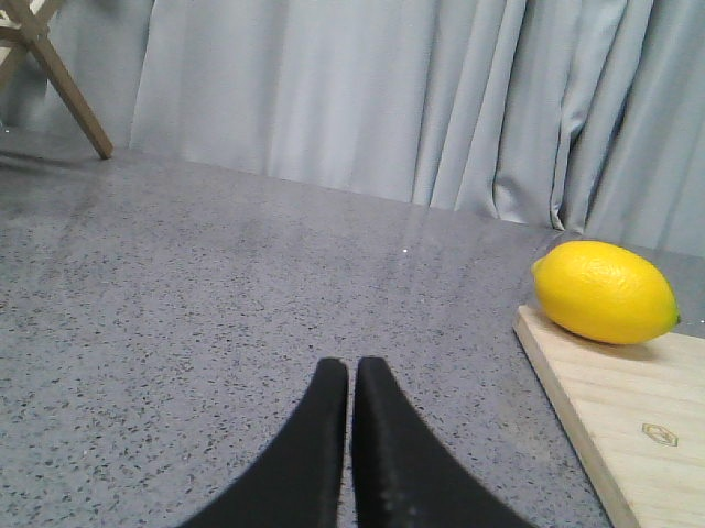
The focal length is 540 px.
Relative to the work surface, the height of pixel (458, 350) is 0.0 in.
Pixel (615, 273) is 2.9 in above the work surface.
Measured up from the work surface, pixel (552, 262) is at 2.5 in.
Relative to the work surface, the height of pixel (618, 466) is 0.8 in.
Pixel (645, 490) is 0.8 in above the work surface.
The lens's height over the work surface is 6.8 in.
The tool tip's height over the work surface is 4.1 in.
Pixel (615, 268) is 3.0 in above the work surface.
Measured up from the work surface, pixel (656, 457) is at 0.8 in.
